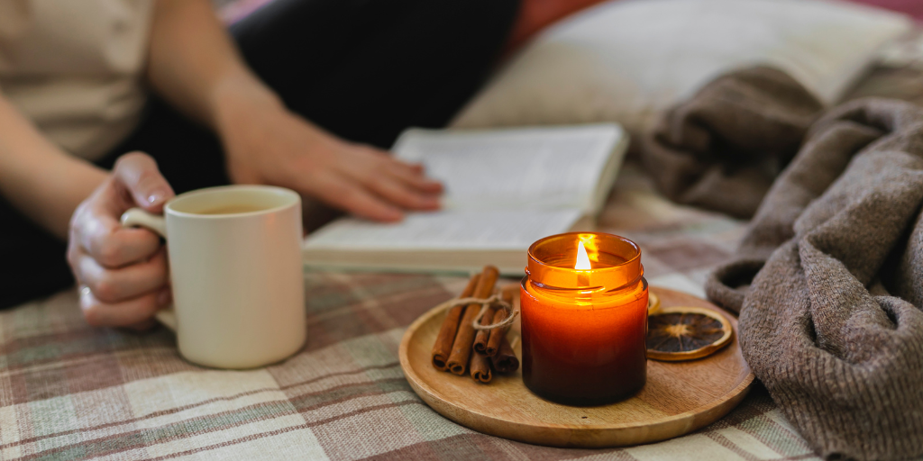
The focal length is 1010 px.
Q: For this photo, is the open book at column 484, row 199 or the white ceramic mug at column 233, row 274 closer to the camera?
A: white ceramic mug
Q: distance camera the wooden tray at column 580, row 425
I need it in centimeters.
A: 51
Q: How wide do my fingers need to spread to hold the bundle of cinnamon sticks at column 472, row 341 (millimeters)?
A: 40
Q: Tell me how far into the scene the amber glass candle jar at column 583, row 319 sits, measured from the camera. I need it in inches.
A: 20
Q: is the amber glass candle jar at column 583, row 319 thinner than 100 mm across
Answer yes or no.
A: yes
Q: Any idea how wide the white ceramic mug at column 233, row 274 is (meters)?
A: 0.08
